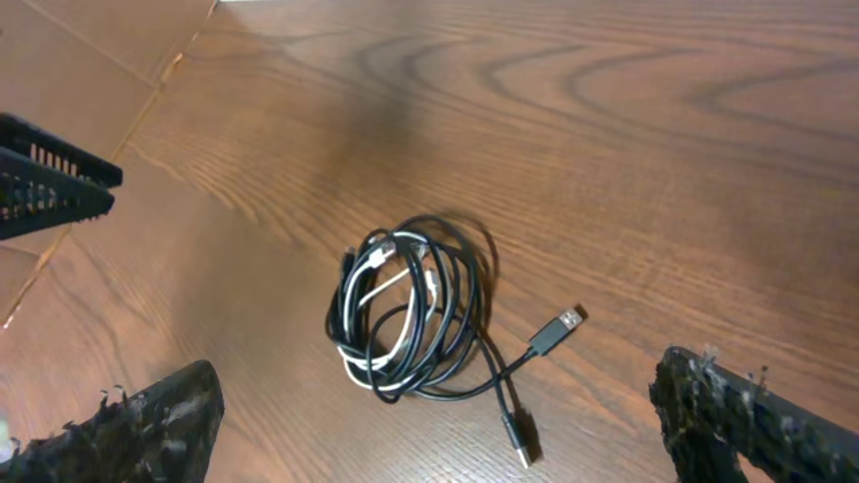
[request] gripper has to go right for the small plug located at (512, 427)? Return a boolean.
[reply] True
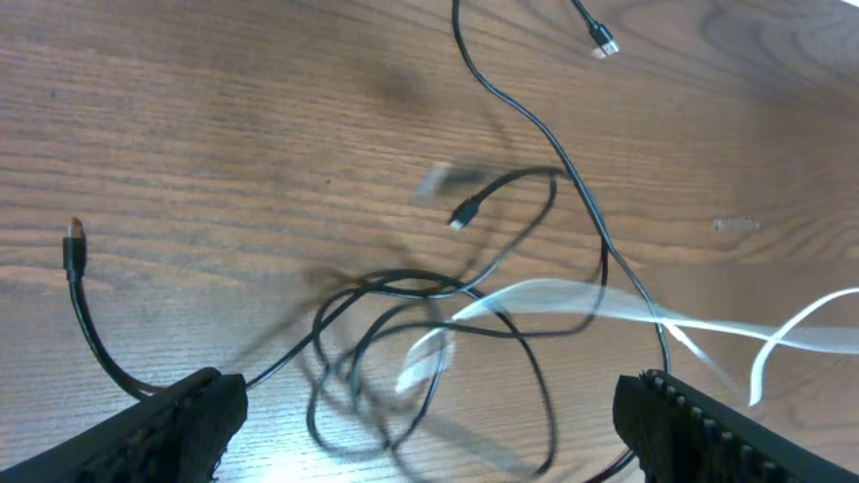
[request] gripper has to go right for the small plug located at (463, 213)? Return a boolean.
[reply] True
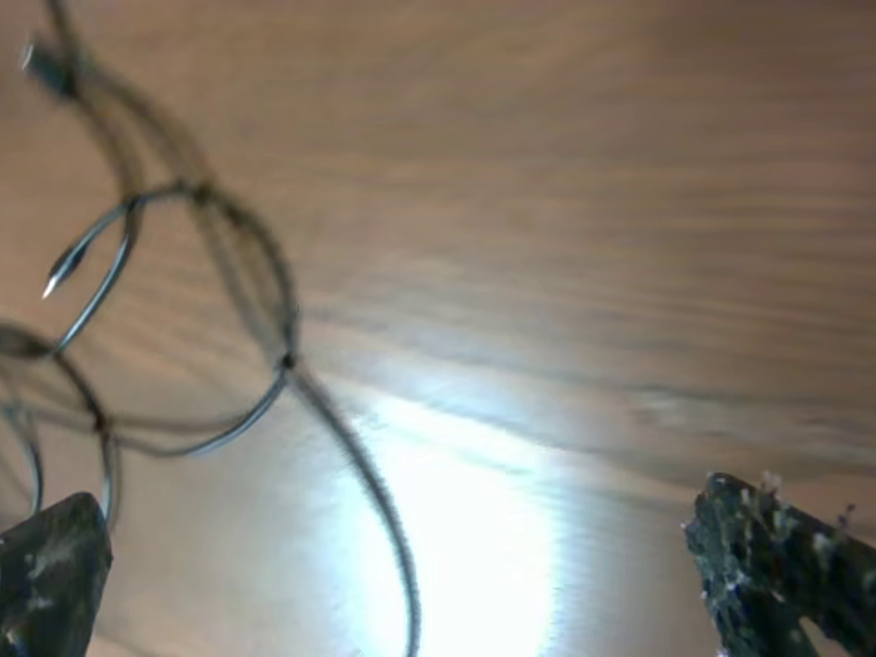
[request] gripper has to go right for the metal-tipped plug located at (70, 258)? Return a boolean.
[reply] False
